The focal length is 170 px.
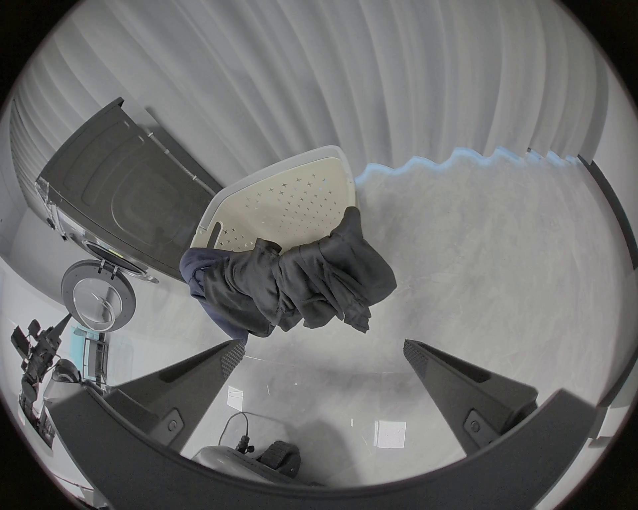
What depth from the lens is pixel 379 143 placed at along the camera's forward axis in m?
0.61

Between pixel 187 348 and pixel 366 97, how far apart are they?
135.2cm

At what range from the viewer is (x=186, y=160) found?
0.57 m

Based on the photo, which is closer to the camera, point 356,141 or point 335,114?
point 335,114

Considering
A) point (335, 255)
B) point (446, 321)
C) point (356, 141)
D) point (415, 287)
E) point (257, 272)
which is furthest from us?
point (356, 141)

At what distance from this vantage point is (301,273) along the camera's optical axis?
0.777 feet

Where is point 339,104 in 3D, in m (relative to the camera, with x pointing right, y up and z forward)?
(0.066, 0.499, 0.460)

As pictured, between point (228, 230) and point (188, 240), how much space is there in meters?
0.25

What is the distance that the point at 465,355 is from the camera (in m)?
0.33

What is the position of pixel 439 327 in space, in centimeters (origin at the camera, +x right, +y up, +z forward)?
(32.5, -19.9, 39.1)

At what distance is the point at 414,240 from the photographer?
1.753ft

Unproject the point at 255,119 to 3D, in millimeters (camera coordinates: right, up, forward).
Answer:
(-263, 559, 573)

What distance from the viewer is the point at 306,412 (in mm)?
403

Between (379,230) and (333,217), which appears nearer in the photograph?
(333,217)

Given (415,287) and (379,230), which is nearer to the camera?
(415,287)

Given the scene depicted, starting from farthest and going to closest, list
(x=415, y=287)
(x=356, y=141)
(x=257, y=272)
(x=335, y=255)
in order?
(x=356, y=141)
(x=415, y=287)
(x=257, y=272)
(x=335, y=255)

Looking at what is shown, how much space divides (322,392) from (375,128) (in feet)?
3.02

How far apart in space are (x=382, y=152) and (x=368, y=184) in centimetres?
15.3

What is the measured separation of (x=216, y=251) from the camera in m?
0.36

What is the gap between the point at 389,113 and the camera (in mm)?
470

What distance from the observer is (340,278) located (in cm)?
21.8

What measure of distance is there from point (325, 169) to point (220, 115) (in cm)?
53.1

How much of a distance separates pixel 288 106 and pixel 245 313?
66.2 cm
